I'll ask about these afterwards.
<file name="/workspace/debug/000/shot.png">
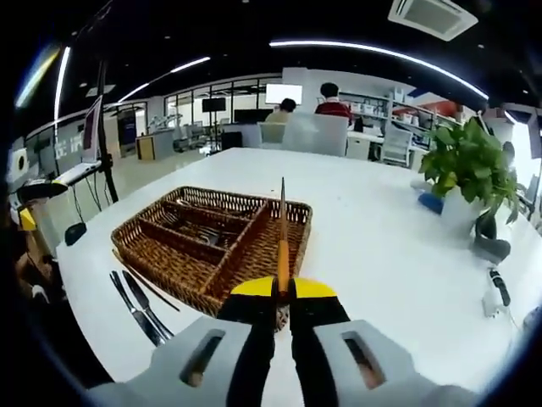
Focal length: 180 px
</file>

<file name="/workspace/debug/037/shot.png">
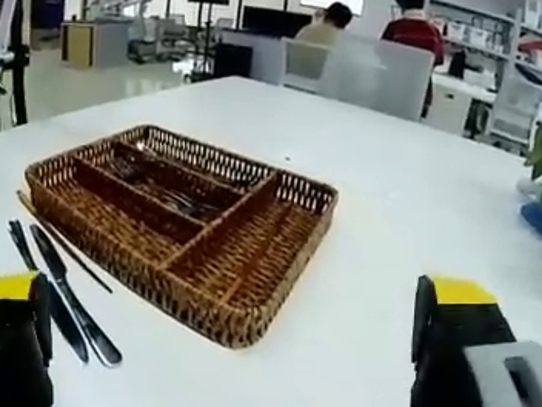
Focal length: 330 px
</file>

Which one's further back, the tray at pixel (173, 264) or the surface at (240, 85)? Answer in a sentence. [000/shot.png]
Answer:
Of the pair the tray at pixel (173, 264) and the surface at (240, 85), the one farther out is the surface at (240, 85).
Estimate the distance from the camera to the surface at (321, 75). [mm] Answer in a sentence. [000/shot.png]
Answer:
The camera is separated from the surface at (321, 75) by 4091 mm.
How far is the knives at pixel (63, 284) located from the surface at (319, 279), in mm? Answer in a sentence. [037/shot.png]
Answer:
As the crow flies, the knives at pixel (63, 284) to the surface at (319, 279) is 271 mm.
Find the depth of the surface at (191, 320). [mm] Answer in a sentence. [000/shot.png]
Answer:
In camera coordinates, the surface at (191, 320) has a depth of 171 mm.
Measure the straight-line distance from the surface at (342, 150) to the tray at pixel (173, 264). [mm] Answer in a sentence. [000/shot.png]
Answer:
The tray at pixel (173, 264) lies at a distance from the surface at (342, 150) of about 1065 mm.
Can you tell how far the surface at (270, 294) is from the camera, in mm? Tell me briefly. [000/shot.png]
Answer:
The depth of the surface at (270, 294) is 84 mm.
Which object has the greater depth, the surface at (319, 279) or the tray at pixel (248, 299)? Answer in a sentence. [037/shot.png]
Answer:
Comparing the tray at pixel (248, 299) and the surface at (319, 279), the more distant object is the surface at (319, 279).
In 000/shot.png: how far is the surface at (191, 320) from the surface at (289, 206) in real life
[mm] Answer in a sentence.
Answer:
The 3D distance between the surface at (289, 206) and the surface at (191, 320) comes to 279 mm.
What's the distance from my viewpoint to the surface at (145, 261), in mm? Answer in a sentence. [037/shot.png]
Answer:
Looking through the camera, the surface at (145, 261) is about 267 mm away.
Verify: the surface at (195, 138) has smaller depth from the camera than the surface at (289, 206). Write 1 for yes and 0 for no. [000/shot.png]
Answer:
0
